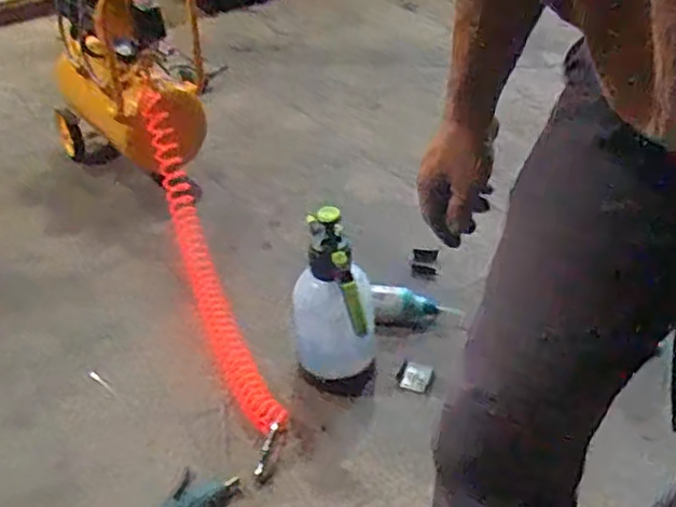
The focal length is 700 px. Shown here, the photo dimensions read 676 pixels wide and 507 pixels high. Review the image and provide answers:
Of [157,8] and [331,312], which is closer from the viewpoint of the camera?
[331,312]

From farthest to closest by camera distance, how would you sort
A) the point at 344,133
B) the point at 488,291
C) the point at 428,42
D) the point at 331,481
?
the point at 428,42 → the point at 344,133 → the point at 331,481 → the point at 488,291

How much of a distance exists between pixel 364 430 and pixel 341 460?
74mm

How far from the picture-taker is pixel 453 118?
0.616 metres

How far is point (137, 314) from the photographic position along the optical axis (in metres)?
1.541

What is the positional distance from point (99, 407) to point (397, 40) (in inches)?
70.42

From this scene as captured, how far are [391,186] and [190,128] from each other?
70.2cm

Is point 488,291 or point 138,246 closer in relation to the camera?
point 488,291

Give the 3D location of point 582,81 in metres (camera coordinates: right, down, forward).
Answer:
(0.185, -0.130, 0.540)

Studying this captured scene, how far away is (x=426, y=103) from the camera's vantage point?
237.7 centimetres

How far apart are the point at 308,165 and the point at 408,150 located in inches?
13.15

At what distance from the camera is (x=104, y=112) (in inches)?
75.92

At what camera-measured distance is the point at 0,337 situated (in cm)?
154.9

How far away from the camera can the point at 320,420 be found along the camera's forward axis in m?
1.199

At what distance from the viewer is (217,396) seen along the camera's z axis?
1.212 m

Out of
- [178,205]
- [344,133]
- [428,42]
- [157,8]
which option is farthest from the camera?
[428,42]

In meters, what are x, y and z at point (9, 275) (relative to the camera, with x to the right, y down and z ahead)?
(-0.789, 0.053, 1.663)

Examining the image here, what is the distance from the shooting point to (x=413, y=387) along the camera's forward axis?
4.083 feet

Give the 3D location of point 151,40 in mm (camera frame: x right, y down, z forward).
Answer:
(-446, -509, 1668)

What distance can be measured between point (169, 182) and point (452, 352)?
740 mm

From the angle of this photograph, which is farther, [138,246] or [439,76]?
[439,76]

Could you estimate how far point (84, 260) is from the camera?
1745 millimetres
